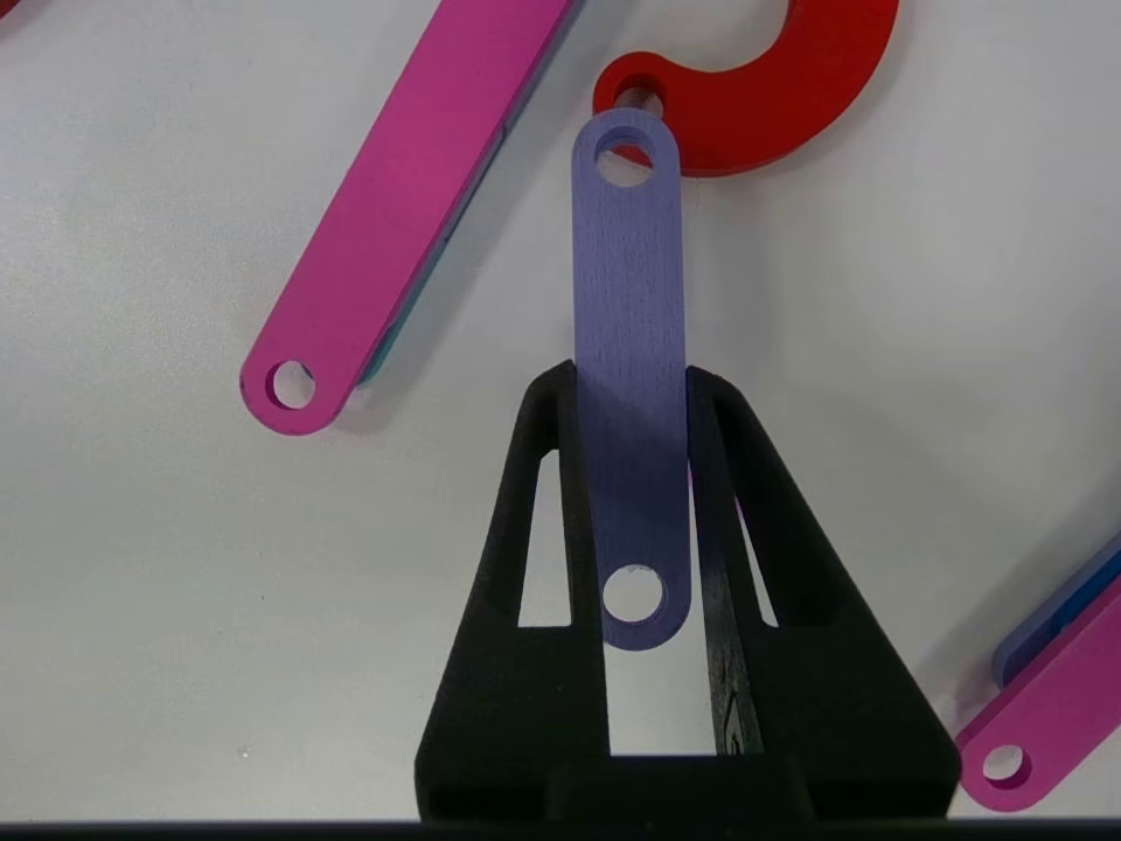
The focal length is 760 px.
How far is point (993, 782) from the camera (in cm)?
15.4
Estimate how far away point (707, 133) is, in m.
0.142
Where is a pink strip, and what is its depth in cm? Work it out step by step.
Location: (485, 42)
Opposite edges: (347, 173), (446, 228)
Size in pixels = sqrt((446 - 347)^2 + (228 - 173)^2) = 113 px
True size: about 2.1 cm
Distance from the camera = focal length * true size / size in pixels = 760 * 2.1 / 113 = 14.1 cm
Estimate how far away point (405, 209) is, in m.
0.139
